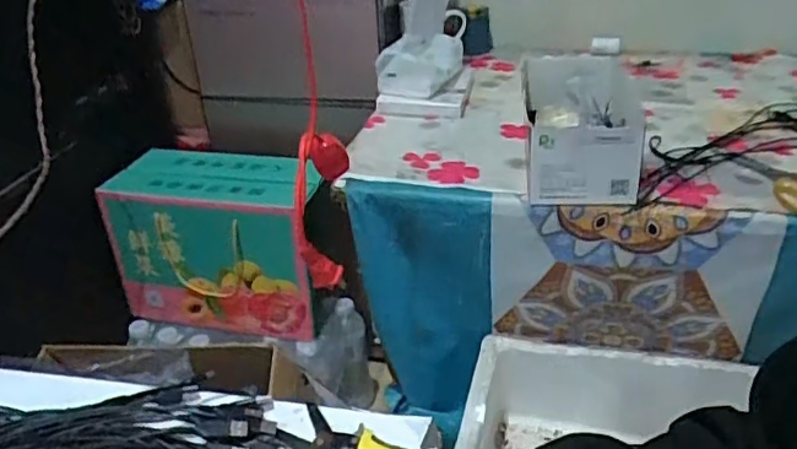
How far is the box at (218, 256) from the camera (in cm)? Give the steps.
Edges: (108, 238), (295, 239)
True size ≈ 30.0 cm
Size in the image = √((295 − 108)² + (239 − 238)²) = 187 px
Focal length ≈ 690 px
Distance = focal length × true size ÷ size in the image = 690 × 30.0 ÷ 187 = 110.7 cm
